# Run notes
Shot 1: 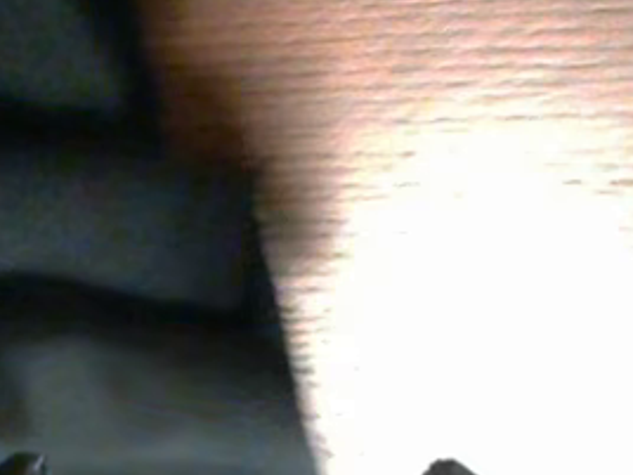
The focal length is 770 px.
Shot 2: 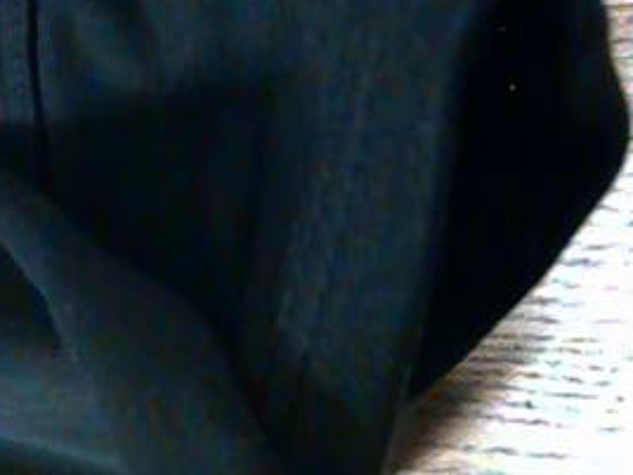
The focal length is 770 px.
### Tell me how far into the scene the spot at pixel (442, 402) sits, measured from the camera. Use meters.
0.121

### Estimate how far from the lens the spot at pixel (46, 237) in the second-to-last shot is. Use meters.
0.107

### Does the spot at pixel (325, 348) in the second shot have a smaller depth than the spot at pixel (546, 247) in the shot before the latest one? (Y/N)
Y

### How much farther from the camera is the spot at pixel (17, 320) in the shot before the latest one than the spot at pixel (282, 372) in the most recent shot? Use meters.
0.024

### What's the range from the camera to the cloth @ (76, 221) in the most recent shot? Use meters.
0.103

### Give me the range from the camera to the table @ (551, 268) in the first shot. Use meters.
0.124

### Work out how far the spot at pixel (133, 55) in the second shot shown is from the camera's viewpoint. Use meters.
0.094

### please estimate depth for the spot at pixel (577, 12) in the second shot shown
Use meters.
0.089

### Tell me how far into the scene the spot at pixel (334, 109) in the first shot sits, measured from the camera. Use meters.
0.107

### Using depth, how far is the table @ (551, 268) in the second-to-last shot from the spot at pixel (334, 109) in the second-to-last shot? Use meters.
0.044

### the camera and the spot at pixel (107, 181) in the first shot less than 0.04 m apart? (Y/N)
N

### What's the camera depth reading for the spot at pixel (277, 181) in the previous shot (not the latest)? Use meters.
0.111

